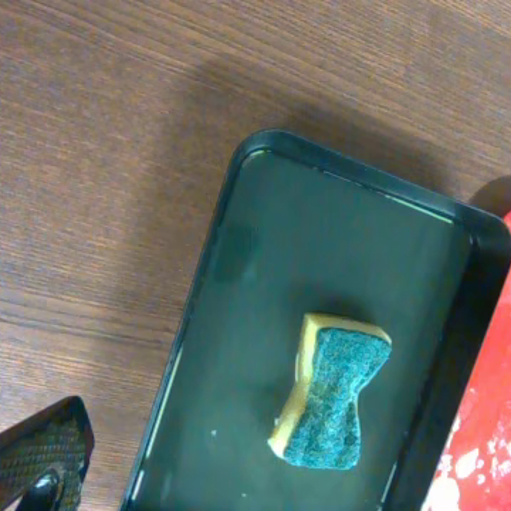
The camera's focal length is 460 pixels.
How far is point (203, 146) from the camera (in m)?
0.277
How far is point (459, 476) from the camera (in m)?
0.355
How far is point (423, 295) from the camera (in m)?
0.326
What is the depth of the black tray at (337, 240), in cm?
30.1
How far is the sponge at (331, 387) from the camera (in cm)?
28.8
